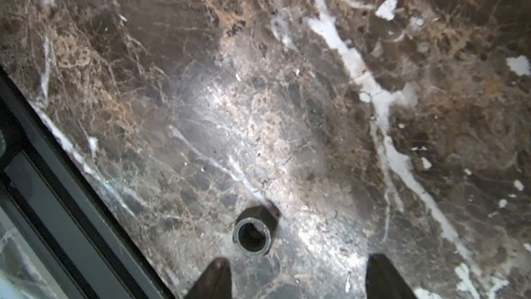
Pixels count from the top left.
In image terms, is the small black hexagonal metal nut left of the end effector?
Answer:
Yes
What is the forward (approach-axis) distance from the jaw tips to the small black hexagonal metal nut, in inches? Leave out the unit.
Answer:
1.6
